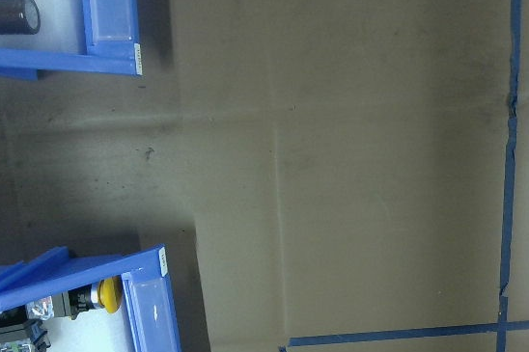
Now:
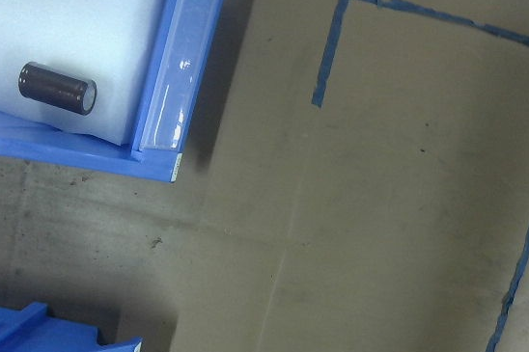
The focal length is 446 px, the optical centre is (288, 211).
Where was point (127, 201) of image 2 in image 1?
[107, 119]
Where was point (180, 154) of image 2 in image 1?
[137, 45]
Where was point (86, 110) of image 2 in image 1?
[34, 28]
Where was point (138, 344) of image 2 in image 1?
[161, 249]
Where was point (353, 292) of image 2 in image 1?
[355, 142]
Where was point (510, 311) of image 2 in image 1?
[517, 111]
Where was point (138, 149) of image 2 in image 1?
[92, 44]
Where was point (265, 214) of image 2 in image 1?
[244, 90]
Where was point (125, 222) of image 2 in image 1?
[112, 142]
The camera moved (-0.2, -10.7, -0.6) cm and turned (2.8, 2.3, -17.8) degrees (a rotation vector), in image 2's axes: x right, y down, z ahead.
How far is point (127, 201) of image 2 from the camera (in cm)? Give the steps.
In image 1: (107, 119)
Lens distortion: small
Without the rotation = (107, 119) rotated by (-2.8, -2.3, 17.8) degrees = (122, 86)
Parallax in y = 86 - 201 = -115 px
Pixels from centre = 86 - 211 = -125 px
Depth = (focal length · move down - pixels from centre · move ahead) / parallax = (446 · (-10.7) - (-125) · (-0.6)) / (-115) = (-4772.2 - 75) / (-115) = -4847.2 / (-115) = 42.1 cm
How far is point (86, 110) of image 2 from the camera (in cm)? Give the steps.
In image 1: (34, 28)
Lens distortion: small
Without the rotation = (34, 28) rotated by (-2.8, -2.3, 17.8) degrees = (82, -22)
Parallax in y = -22 - 110 = -132 px
Pixels from centre = -22 - 211 = -233 px
Depth = (focal length · move down - pixels from centre · move ahead) / parallax = (446 · (-10.7) - (-233) · (-0.6)) / (-132) = (-4772.2 - 139.8) / (-132) = -4912 / (-132) = 37.2 cm
